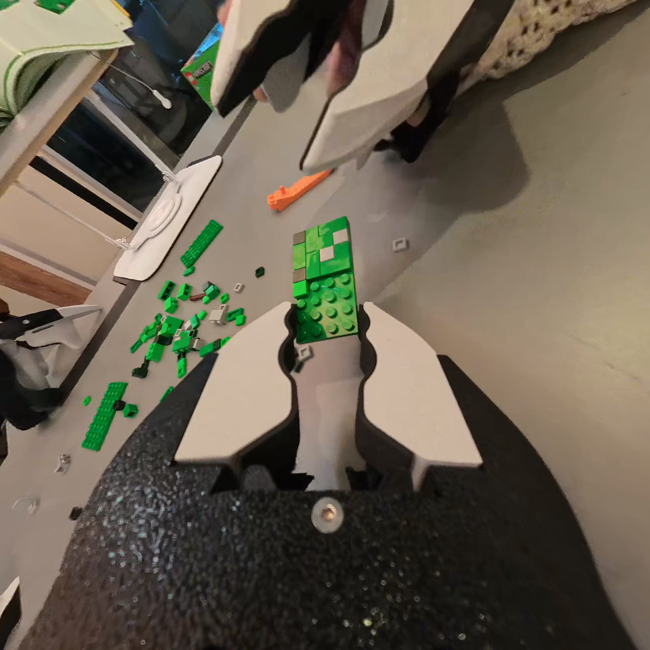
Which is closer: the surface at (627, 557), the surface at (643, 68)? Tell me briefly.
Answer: The surface at (627, 557) is closest.
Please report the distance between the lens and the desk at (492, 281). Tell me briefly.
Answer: 13.5 centimetres or so.
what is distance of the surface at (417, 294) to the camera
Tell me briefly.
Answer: The depth is 15.4 centimetres.
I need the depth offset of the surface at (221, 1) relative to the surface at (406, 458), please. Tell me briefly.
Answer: By about 252.8 centimetres.
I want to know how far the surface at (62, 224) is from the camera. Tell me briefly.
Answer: About 281.6 centimetres.
